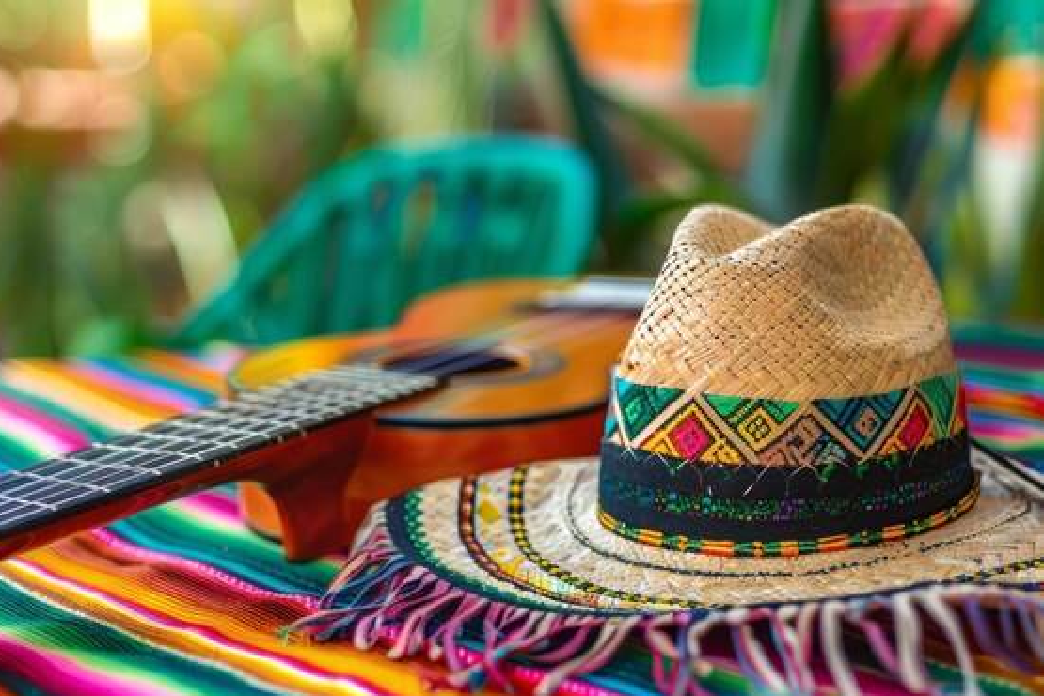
| distance camera to the woven hat band at pixel (783, 469) | 1.03 meters |
| depth order the hat crown at pixel (787, 392) vs the guitar body at pixel (448, 416) - farther | The guitar body |
| the guitar neck distance from lens | 1.10 meters |
| the woven hat band at pixel (783, 469) to the guitar neck at pixel (164, 456) straight line | 0.32 meters |
| the green plastic chair observed depth | 2.18 meters |
| distance the guitar body at pixel (448, 416) to pixel (843, 437) | 0.29 meters |
